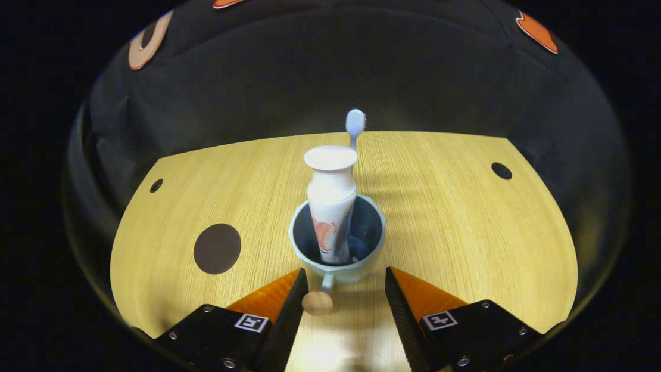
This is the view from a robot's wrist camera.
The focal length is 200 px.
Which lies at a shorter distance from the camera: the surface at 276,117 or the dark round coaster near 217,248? dark round coaster near 217,248
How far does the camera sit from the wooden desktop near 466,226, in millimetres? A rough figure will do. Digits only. 227
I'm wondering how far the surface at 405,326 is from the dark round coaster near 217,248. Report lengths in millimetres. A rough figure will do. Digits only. 274
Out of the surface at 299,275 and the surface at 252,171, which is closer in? surface at 299,275
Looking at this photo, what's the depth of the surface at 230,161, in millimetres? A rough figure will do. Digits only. 392
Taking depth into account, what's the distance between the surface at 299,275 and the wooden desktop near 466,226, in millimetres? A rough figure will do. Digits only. 246
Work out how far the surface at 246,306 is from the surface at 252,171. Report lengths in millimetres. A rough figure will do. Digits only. 312
